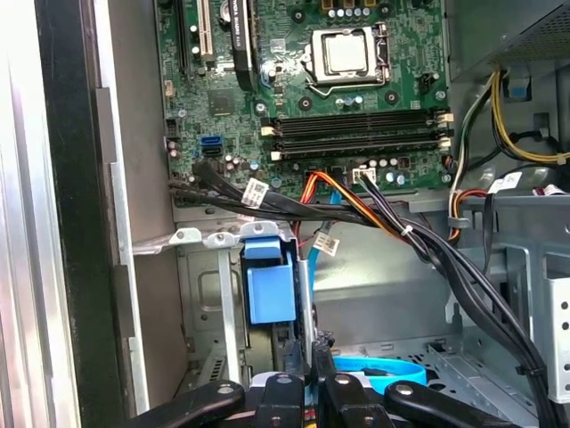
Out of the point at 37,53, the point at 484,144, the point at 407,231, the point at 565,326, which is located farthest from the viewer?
the point at 484,144

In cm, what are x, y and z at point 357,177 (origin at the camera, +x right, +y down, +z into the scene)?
(5.8, -3.2, 28.2)

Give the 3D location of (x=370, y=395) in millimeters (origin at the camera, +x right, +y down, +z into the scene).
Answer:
(25, 52, 102)

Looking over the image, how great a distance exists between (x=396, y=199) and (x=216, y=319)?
0.197 m

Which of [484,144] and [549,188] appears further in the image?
[484,144]

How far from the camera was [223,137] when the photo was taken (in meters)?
0.300

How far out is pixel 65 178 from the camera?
14.4cm

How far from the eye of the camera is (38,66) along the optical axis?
0.467ft

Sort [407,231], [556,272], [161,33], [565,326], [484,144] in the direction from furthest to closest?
1. [484,144]
2. [161,33]
3. [407,231]
4. [556,272]
5. [565,326]

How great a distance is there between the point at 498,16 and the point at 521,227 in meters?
0.150

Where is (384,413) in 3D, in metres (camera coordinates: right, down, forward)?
(0.024, 0.048, 0.085)

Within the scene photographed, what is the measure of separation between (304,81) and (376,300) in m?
0.209

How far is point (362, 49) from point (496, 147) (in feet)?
0.497

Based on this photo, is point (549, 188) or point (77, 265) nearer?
point (77, 265)

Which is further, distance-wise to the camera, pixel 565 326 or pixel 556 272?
pixel 556 272

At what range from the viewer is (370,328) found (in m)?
0.330

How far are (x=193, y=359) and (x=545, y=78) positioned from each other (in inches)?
16.18

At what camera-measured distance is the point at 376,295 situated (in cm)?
33.0

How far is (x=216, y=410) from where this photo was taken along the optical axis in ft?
0.309

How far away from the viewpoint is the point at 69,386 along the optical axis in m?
0.322

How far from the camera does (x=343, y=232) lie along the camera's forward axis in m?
0.326

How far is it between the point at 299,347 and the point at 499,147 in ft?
0.777

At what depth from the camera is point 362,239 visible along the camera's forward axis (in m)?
0.327
